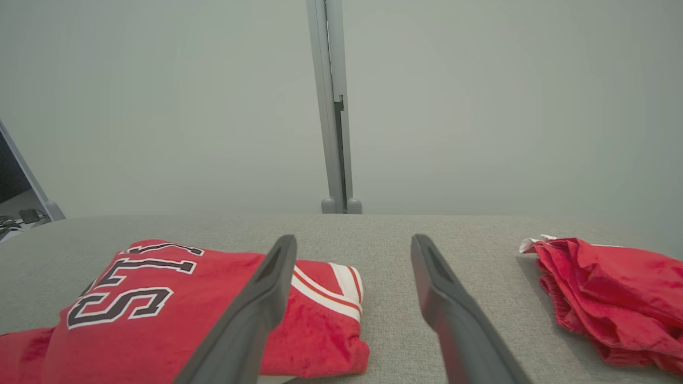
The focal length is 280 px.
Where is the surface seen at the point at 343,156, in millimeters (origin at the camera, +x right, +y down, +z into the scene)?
(3, -92, 756)

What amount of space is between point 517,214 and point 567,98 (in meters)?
0.284

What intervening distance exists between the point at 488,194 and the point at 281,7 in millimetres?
639

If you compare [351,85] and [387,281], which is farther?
[351,85]

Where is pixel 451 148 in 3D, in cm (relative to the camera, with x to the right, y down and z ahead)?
(26.0, -10.3, 68.1)

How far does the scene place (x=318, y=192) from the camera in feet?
2.608

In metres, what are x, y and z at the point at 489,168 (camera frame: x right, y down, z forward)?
(0.356, -0.058, 0.684)

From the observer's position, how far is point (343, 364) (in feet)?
0.639

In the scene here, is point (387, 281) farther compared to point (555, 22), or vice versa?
point (555, 22)

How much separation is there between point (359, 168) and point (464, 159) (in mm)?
258

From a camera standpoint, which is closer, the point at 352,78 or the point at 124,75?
the point at 352,78

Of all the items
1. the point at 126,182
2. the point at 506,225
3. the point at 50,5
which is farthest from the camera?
the point at 126,182

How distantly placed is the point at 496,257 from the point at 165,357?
33.2 cm

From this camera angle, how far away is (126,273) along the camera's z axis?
0.200 meters

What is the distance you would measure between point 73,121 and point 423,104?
0.956 m

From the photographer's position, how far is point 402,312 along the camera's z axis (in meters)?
0.258

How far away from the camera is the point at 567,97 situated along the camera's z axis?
596 millimetres

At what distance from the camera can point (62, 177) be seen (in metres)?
0.902

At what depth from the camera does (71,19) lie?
694mm

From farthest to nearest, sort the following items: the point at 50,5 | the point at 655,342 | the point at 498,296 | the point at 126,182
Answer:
the point at 126,182 > the point at 50,5 > the point at 498,296 > the point at 655,342

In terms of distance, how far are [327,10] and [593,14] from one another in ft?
1.685

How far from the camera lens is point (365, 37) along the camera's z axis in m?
0.619

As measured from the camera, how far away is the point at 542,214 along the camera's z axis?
70.6 cm
